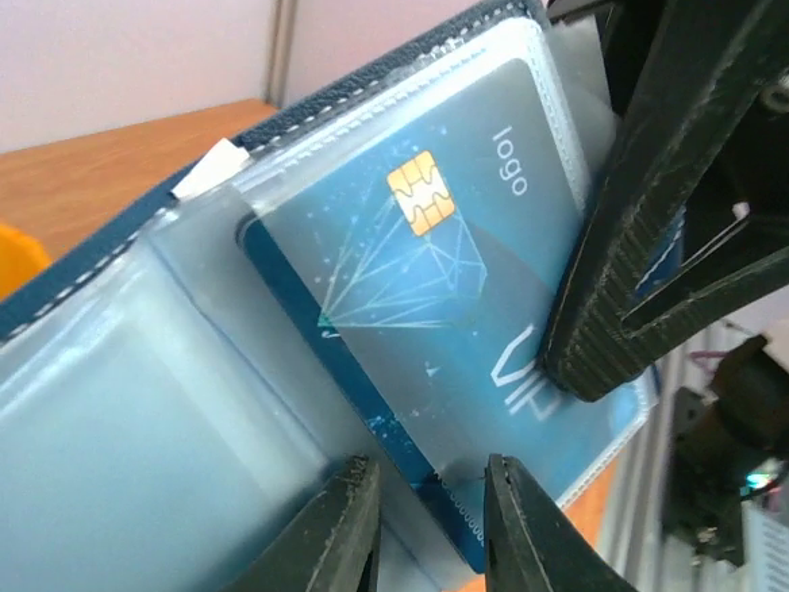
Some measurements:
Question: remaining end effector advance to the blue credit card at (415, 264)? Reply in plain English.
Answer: 6 millimeters in the pointing direction.

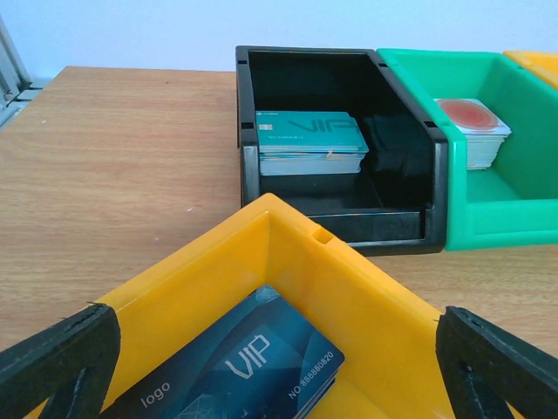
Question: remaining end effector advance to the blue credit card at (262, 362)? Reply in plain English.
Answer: 32 millimeters in the pointing direction.

